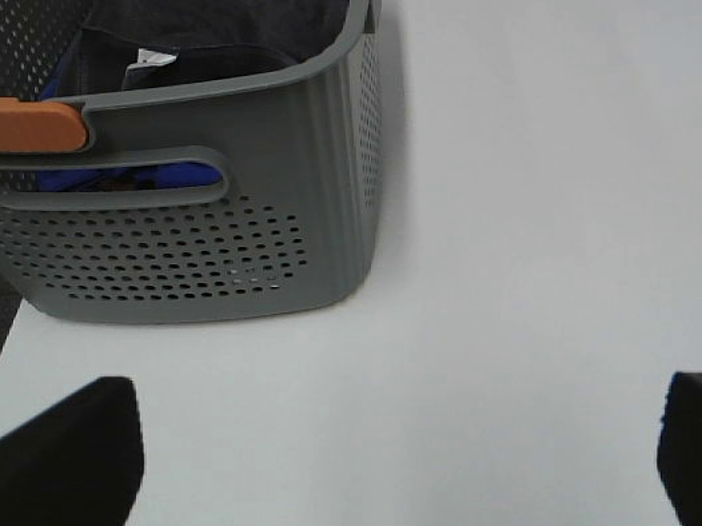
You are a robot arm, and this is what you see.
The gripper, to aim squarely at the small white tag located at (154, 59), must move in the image up.
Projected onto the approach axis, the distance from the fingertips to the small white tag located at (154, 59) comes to 34.6 cm.
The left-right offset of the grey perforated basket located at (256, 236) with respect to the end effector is 7.7 cm left.
